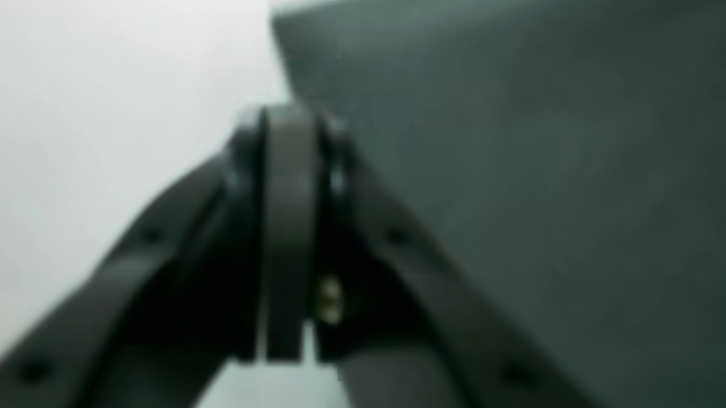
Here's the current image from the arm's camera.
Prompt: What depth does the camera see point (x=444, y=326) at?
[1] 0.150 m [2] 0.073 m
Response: 2

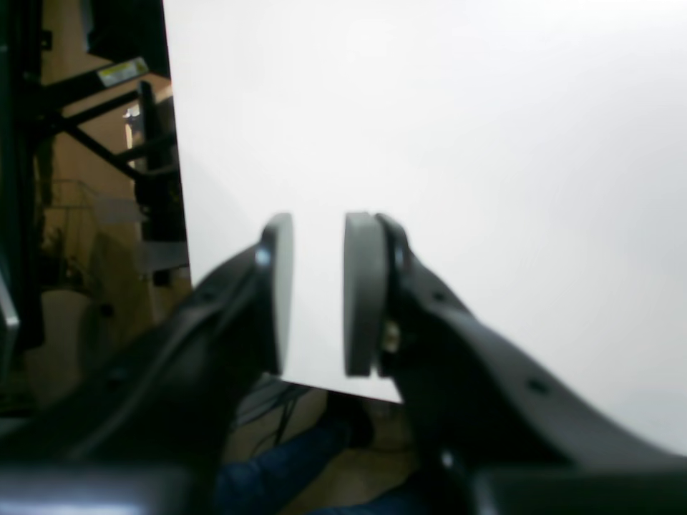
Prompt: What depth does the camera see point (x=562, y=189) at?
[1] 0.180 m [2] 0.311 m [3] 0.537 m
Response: 1

